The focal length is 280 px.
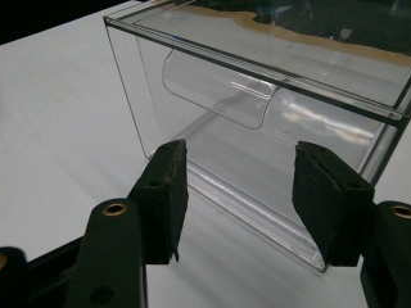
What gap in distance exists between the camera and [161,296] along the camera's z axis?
15.8 cm

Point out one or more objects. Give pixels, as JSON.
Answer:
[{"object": "curved clear handle", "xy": [220, 96]}, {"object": "box", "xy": [267, 104]}]

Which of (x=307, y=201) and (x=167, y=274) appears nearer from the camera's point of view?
(x=307, y=201)

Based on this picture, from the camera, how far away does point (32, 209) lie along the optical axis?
208 millimetres

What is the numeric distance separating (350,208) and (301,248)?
0.108 metres

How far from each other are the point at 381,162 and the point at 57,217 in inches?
7.96

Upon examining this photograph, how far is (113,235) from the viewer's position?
0.063m

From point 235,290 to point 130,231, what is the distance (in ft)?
0.377

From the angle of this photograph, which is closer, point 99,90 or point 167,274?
point 167,274

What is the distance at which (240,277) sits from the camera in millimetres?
161

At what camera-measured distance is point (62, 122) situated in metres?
0.282

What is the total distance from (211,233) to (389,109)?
13.0 cm

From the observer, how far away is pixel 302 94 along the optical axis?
0.100m

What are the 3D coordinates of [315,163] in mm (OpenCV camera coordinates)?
(35, 3, 86)

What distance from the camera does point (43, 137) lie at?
26.7 centimetres

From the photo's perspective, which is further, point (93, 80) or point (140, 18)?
point (93, 80)

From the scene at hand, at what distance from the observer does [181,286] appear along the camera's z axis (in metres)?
0.160

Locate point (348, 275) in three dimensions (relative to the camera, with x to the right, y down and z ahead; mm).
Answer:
(83, 70, 157)
